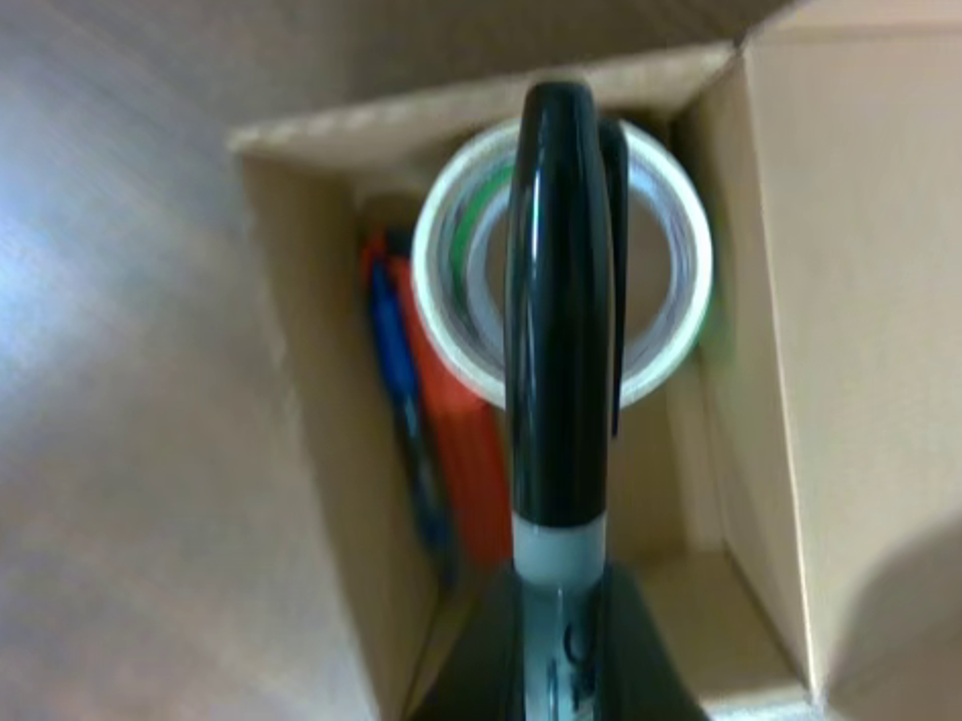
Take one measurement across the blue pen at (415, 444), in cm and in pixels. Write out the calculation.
Physical size ≈ 14.3 cm
Edges: (373, 260), (448, 586)
Size in the image = √((448 − 373)² + (586 − 260)²) = 335 px
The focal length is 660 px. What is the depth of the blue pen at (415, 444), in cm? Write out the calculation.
Distance from the camera = focal length × physical size ÷ size in the image = 660 × 14.3 ÷ 335 = 28.2 cm
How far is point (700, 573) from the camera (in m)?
0.280
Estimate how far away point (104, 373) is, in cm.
27.8
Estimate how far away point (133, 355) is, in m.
0.276
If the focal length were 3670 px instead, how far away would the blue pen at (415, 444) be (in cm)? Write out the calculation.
Distance from the camera = focal length × physical size ÷ size in the image = 3670 × 14.3 ÷ 335 = 156.7 cm
